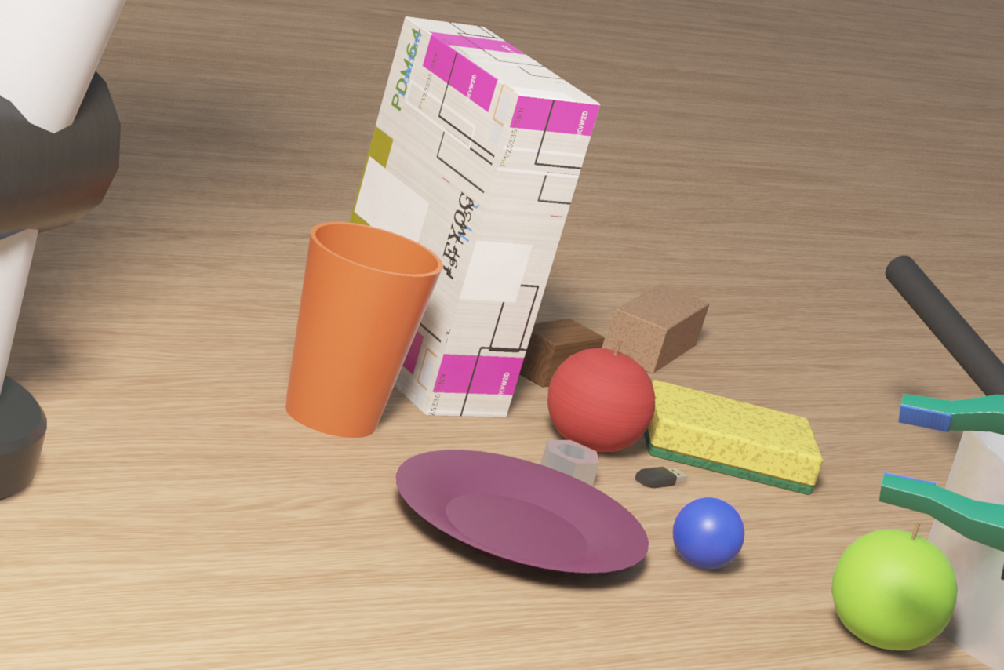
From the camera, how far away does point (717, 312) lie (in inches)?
80.23

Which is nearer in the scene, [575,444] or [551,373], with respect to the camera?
[575,444]

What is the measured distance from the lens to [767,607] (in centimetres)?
152.8

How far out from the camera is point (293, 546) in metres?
1.426

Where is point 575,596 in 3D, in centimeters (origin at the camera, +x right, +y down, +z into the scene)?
(4.1, 14.7, 146.7)

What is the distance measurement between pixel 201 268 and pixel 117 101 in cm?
36.4

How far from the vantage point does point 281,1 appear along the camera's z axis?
2601 mm

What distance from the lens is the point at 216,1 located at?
252.7 cm

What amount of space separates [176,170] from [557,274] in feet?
0.990

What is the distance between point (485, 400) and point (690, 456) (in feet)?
0.465

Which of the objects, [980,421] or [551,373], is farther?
[551,373]

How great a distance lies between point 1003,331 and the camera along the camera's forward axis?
221.3cm

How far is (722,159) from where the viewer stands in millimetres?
2498

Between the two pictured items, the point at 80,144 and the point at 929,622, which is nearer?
the point at 80,144

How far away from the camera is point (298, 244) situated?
1.909m

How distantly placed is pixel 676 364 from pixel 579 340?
0.137m

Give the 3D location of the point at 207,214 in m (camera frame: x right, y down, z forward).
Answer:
(-0.216, -0.088, 1.915)

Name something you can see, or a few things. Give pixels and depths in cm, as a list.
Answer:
- box (474,202): 162.6 cm
- cup (355,325): 155.5 cm
